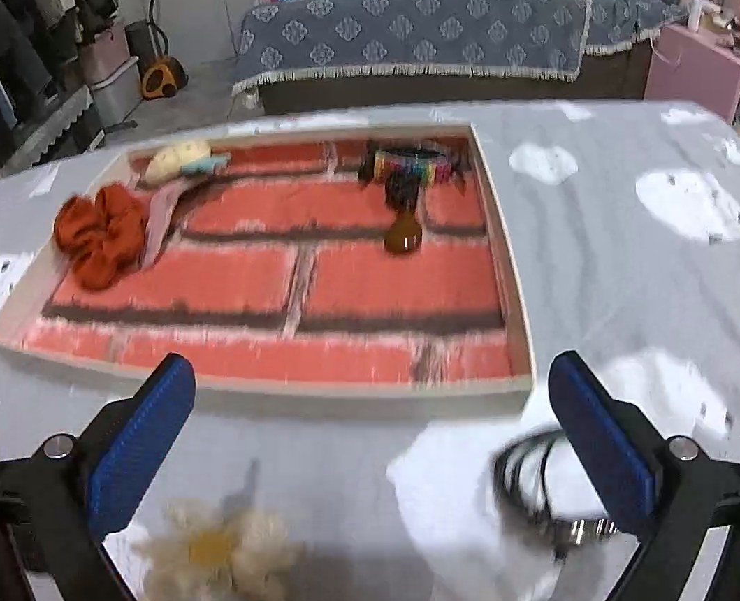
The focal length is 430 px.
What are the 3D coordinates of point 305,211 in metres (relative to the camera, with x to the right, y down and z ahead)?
(-0.048, -0.066, 0.313)

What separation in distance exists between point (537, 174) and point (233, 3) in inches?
132.48

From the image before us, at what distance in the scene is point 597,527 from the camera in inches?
5.91

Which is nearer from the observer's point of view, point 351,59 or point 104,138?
point 351,59

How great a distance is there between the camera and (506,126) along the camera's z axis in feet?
1.234

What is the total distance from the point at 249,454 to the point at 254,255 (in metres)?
0.141

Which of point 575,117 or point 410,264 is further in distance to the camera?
point 575,117

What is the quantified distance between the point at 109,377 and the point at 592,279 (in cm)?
28.1

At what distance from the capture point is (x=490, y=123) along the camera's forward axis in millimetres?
382

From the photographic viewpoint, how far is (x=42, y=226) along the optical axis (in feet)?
1.091

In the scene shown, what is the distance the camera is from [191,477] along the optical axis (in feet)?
0.609

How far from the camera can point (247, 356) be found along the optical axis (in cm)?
23.2

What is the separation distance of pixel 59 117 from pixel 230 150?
6.998 feet

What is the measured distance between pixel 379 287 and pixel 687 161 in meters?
0.323

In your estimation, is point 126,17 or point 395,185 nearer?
point 395,185

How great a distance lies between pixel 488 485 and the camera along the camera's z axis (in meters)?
0.174

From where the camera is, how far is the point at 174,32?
2.686m

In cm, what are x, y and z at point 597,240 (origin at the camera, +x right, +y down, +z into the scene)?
(15.4, -3.6, 26.1)

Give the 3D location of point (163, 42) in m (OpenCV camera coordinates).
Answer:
(-1.551, -1.852, 2.515)

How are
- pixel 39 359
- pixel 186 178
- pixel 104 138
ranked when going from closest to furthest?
pixel 39 359 < pixel 186 178 < pixel 104 138

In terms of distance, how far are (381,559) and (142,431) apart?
4.84 inches

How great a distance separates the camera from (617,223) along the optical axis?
269 millimetres

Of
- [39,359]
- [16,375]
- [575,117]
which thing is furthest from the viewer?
[575,117]
